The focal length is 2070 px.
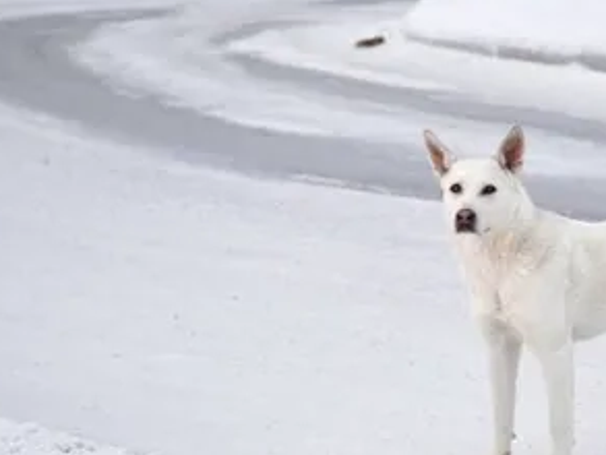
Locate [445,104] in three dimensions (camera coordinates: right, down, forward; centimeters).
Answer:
(110, -95, 1588)

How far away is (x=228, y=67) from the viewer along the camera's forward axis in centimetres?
1857

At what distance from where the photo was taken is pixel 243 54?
1981cm

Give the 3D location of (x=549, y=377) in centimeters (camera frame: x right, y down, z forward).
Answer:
(73, 45, 614)

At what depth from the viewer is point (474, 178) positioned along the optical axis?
6.01 m

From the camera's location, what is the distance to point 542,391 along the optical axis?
7295mm

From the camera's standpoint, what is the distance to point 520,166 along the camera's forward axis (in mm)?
6125

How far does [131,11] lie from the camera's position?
2565 centimetres

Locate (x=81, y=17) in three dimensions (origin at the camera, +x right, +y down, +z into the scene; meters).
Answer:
(-2.56, -2.44, 24.12)

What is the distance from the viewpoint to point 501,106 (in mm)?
15749

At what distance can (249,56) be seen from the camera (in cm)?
1959

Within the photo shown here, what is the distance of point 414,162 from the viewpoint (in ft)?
41.5
